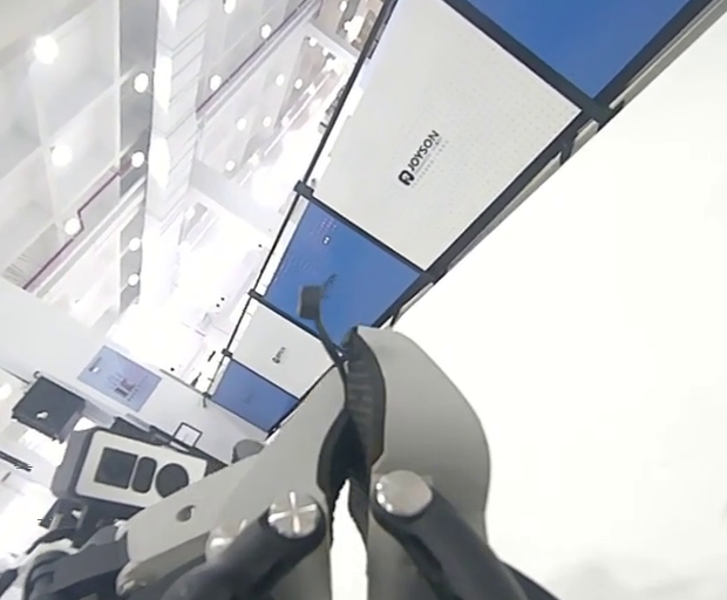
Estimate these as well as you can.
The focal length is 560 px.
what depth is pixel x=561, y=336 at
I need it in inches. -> About 13.2 inches from the camera.
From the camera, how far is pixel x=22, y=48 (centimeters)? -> Somewhere near 628.6 centimeters.
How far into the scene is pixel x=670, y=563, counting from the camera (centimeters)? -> It's 17.0 centimeters away.
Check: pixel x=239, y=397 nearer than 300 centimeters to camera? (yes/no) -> No
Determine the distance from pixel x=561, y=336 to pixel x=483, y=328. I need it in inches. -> Somewhere around 5.2 inches.
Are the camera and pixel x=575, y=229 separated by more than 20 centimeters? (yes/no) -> Yes
